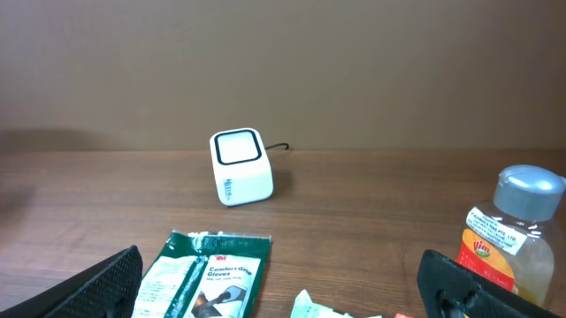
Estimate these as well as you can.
> Compare the scanner with the bottle: which one is closer to the camera? Return JSON.
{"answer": "bottle"}
> I'm curious how wide the scanner is. Use centimetres. Return JSON.
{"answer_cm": 8.9}
